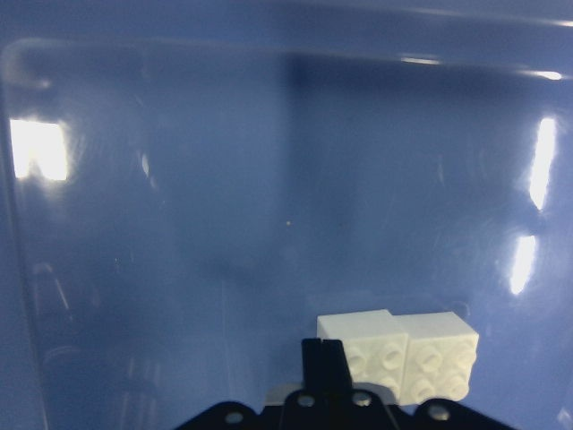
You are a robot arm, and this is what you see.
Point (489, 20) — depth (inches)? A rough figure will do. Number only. 6
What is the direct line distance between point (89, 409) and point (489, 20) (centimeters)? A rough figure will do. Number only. 21
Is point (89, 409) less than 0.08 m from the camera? nope
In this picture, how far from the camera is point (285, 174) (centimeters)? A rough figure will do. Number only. 15
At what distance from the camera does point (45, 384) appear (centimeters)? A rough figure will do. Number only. 15
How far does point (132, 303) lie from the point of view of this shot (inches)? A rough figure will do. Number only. 6
